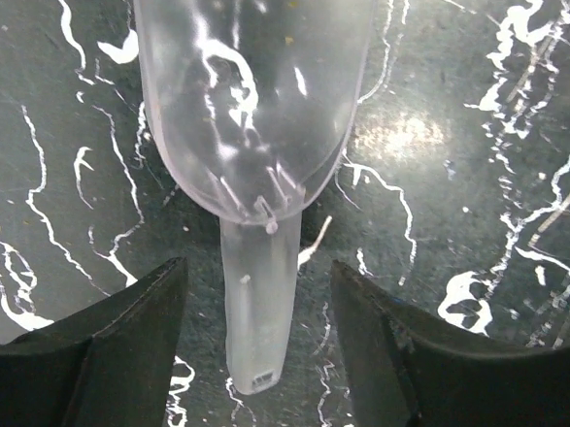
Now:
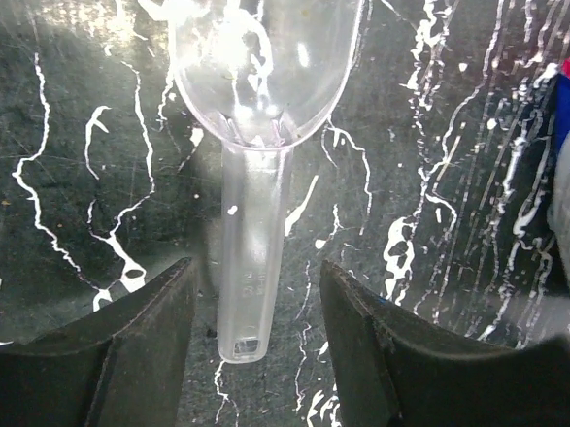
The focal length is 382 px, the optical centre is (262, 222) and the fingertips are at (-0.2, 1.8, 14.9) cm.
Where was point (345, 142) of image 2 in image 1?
[370, 180]
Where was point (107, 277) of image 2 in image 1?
[113, 286]
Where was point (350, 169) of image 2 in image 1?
[381, 212]
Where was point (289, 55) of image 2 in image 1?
[280, 84]
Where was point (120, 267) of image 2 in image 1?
[123, 280]
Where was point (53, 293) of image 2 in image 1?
[74, 292]
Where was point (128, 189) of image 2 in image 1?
[119, 219]
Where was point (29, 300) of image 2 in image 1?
[58, 294]
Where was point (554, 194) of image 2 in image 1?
out of view
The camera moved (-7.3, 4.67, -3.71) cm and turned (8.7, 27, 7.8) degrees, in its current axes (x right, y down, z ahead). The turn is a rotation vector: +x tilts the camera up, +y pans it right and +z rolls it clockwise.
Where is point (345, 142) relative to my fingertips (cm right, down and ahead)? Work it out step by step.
Match in image 1: (370, 180)
Lens distortion: small
Without the rotation = (370, 180) rotated by (-8.7, -27, -7.8) degrees = (184, 238)
Disparity in x = 184 - 345 = -161 px
Pixels from centre = 184 - 262 = -78 px
Depth = (focal length * move right - pixels from centre * move ahead) / disparity = (382 * (-7.3) - (-78) * (-3.71)) / (-161) = (-2788.6 - 289.38) / (-161) = -3077.98 / (-161) = 19.1 cm
Right of the camera = (x - centre x) * depth / focal length = (345 - 262) * 19.1 / 382 = 4.2 cm
Down from the camera = (y - centre y) * depth / focal length = (142 - 222) * 19.1 / 382 = -4.0 cm
Offset = (right, down, depth) - fingertips = (4.2, -4.0, 19.1) - (-0.2, 1.8, 14.9) = (4.4, -5.8, 4.2) cm
Would closing now pinch that exact spot? no
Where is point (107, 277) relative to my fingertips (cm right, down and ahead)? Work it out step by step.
Match in image 1: (113, 286)
Lens distortion: small
Without the rotation = (113, 286) rotated by (-8.7, -27, -7.8) degrees = (-163, 434)
Disparity in x = -163 - 107 = -270 px
Pixels from centre = -163 - 262 = -425 px
Depth = (focal length * move right - pixels from centre * move ahead) / disparity = (382 * (-7.3) - (-425) * (-3.71)) / (-270) = (-2788.6 - 1576.75) / (-270) = -4365.35 / (-270) = 16.2 cm
Right of the camera = (x - centre x) * depth / focal length = (107 - 262) * 16.2 / 382 = -6.6 cm
Down from the camera = (y - centre y) * depth / focal length = (277 - 222) * 16.2 / 382 = 2.3 cm
Offset = (right, down, depth) - fingertips = (-6.6, 2.3, 16.2) - (-0.2, 1.8, 14.9) = (-6.4, 0.5, 1.3) cm
Would closing now pinch that exact spot? no
